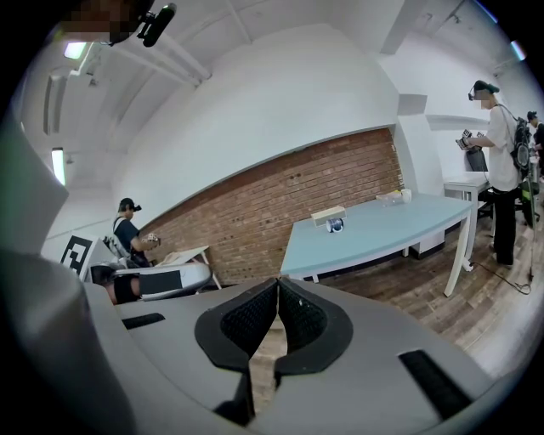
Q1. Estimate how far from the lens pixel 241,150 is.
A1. About 113.5 centimeters.

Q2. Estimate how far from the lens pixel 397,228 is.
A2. About 49.3 centimeters.

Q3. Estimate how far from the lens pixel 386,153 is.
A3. About 97.2 centimeters.

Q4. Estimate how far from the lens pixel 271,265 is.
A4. About 148.8 centimeters.

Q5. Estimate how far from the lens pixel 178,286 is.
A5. About 10.2 centimeters.

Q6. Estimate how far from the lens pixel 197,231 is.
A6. About 162.6 centimeters.

